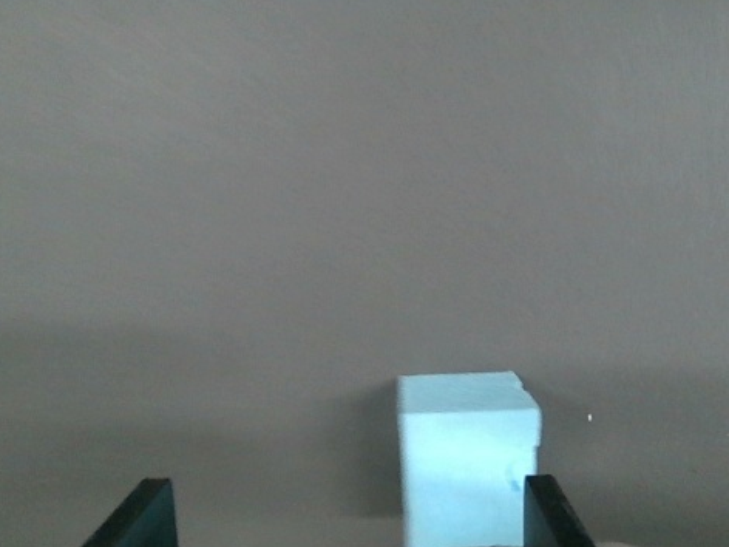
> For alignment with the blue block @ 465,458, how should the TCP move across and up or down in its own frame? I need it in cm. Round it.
The gripper should go 4 centimeters to the right and 2 centimeters down.
